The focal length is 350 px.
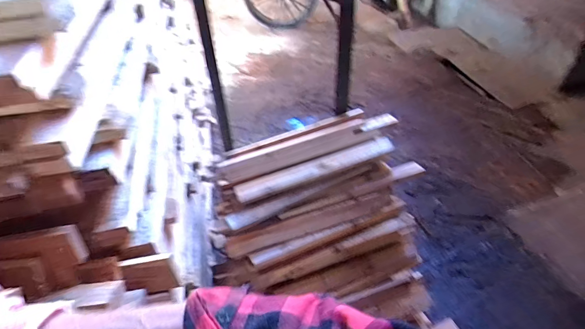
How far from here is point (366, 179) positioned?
1.074 meters

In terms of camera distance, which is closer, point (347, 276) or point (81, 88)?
point (81, 88)

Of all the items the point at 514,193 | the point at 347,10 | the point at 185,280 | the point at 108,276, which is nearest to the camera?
the point at 108,276

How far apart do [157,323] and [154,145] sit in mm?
483

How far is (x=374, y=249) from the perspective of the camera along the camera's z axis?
1098mm

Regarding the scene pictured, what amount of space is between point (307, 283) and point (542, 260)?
1234mm

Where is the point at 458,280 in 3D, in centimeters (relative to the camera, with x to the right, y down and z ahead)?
(72.7, 50.7, 151.8)

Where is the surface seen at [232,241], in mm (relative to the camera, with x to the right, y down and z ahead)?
(-173, 221, 1001)

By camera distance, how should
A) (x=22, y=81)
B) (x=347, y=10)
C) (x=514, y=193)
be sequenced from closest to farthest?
(x=22, y=81) → (x=347, y=10) → (x=514, y=193)

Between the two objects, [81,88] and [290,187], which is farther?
[290,187]

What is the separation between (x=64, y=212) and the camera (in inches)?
19.38

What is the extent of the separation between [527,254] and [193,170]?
156.6cm

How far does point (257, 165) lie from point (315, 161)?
177mm

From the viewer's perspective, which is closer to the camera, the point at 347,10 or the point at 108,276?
the point at 108,276

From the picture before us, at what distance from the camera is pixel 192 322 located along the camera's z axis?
270 mm

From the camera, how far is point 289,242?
1019 mm

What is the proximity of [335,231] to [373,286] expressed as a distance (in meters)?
0.238

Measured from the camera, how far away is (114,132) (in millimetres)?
496

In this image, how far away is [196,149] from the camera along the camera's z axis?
147.6 cm

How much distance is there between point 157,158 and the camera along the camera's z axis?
0.704m

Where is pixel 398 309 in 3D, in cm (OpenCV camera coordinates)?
(33.3, 45.7, 109.4)

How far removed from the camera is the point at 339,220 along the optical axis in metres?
1.057

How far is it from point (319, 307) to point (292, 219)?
74.2 cm
